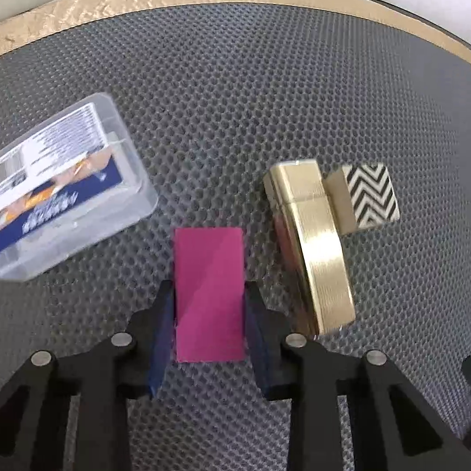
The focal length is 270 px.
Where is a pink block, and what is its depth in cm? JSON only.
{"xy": [208, 257], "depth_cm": 11.0}
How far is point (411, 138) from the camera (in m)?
0.136
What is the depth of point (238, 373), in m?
0.107
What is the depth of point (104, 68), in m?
0.129
